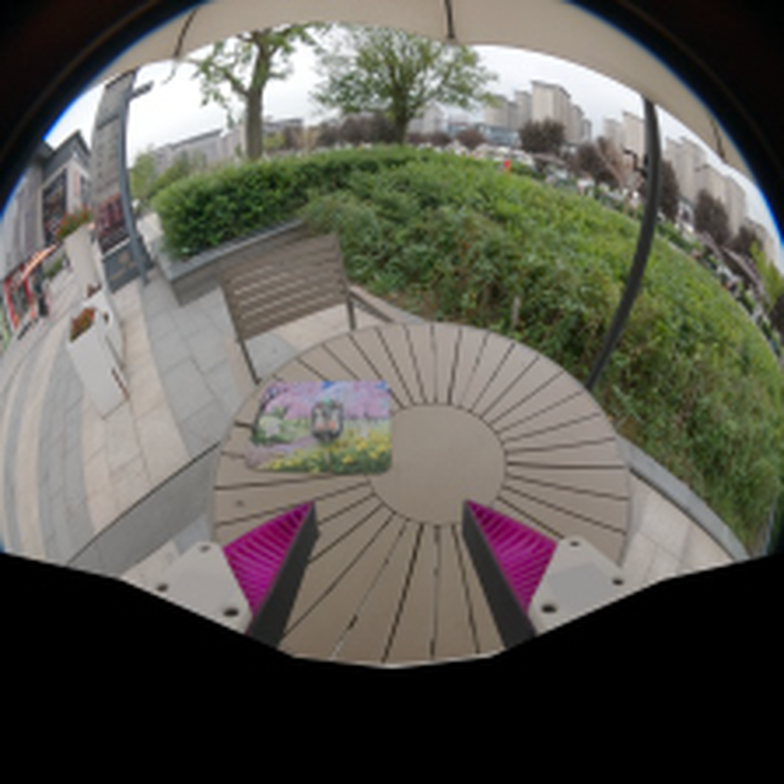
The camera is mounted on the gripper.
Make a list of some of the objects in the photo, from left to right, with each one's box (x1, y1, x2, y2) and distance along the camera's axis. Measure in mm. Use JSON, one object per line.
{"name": "green hedge", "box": [154, 147, 434, 259], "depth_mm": 2294}
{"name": "brown slatted chair", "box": [220, 234, 392, 385], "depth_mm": 1096}
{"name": "colorful floral placemat", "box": [245, 382, 392, 476], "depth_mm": 556}

